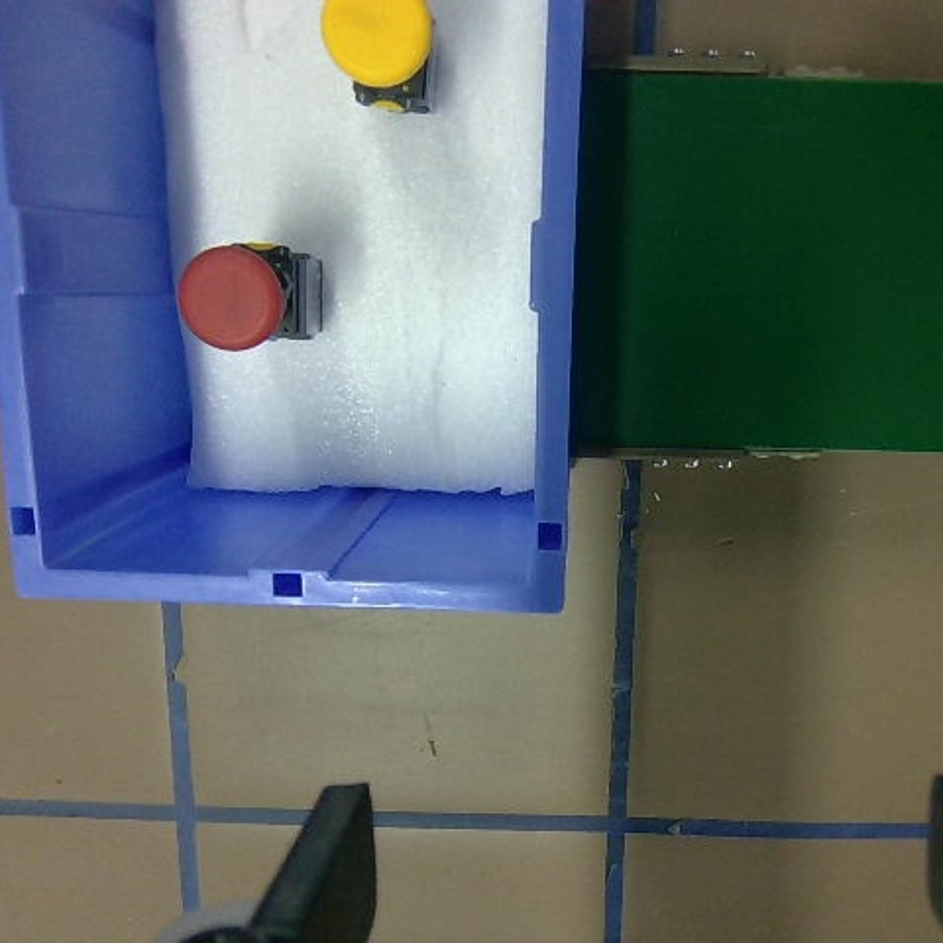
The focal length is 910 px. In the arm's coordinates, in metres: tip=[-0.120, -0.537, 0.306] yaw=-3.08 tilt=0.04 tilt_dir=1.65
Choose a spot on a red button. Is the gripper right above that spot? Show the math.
Red button: pixel (228, 285)
Spot straight below the gripper: (601, 495)
Offset right in the image ~ -0.139 m
Offset up in the image ~ 0.103 m
Image right, in the arm's axes = (cos(yaw), sin(yaw)) = (cos(-3.08), sin(-3.08)) = (-0.998, -0.062)
Image up, in the arm's axes = (-sin(yaw), cos(yaw)) = (0.062, -0.998)
Move = offset right * image right + offset up * image up = -0.139 * (-0.998, -0.062) + 0.103 * (0.062, -0.998) = (0.145, -0.094) m
Goal = tip + move = (-0.120, -0.537) + (0.145, -0.094) = (0.025, -0.631) m
Length of the move = sqrt(0.145**2 + (-0.094)**2) = 0.173 m
Lined up (within 0.02 m)? 0.173 >= 0.02, so no
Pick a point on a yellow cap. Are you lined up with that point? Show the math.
Yellow cap: pixel (378, 40)
Spot straight below the gripper: (601, 495)
Offset right in the image ~ -0.078 m
Offset up in the image ~ 0.186 m
Image right, in the arm's axes = (cos(yaw), sin(yaw)) = (cos(-3.08), sin(-3.08)) = (-0.998, -0.062)
Image up, in the arm's axes = (-sin(yaw), cos(yaw)) = (0.062, -0.998)
Move = offset right * image right + offset up * image up = -0.078 * (-0.998, -0.062) + 0.186 * (0.062, -0.998) = (0.089, -0.181) m
Goal = tip + move = (-0.120, -0.537) + (0.089, -0.181) = (-0.031, -0.718) m
Length of the move = sqrt(0.089**2 + (-0.181)**2) = 0.202 m
Lined up (within 0.02 m)? 0.202 >= 0.02, so no
